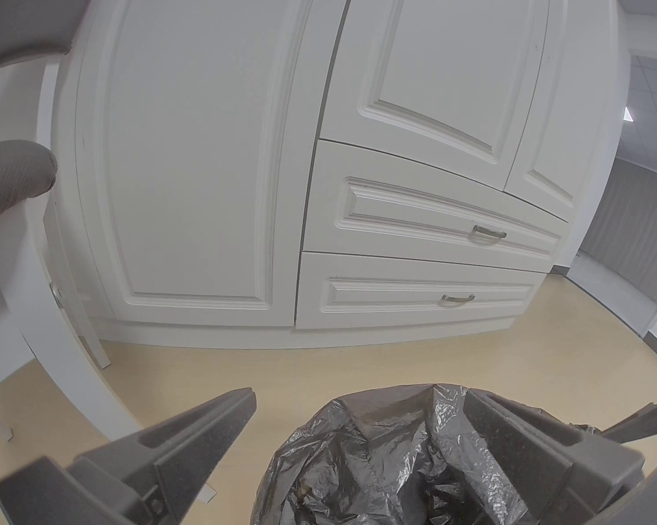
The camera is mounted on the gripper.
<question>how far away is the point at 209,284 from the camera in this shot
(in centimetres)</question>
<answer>39.8</answer>
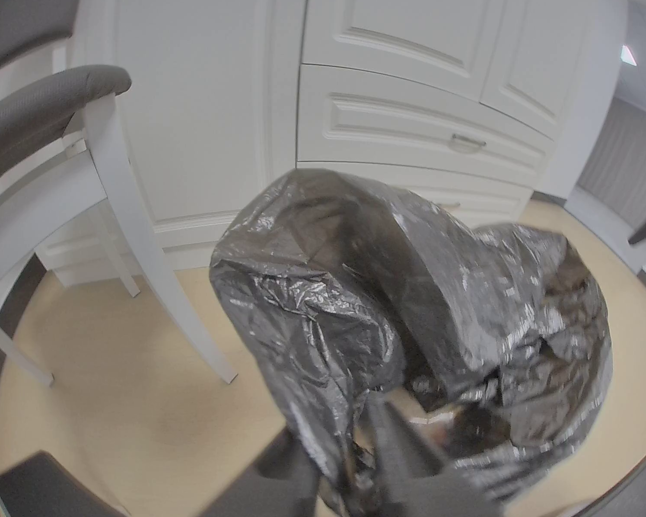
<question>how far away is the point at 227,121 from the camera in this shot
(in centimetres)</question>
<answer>36.2</answer>
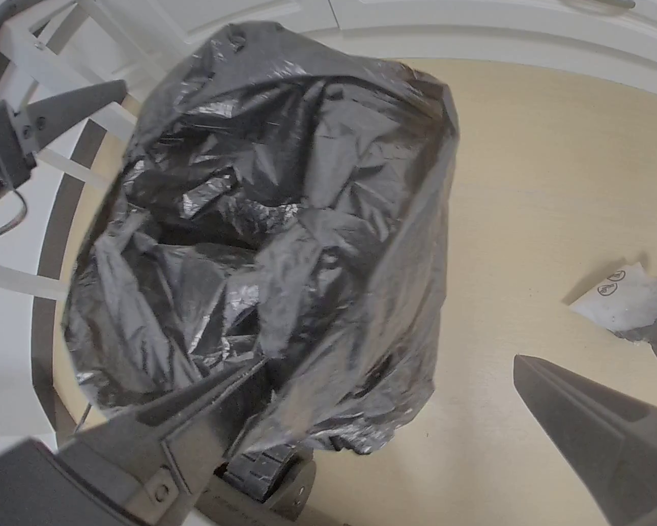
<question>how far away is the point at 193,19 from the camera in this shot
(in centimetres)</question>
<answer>37.0</answer>
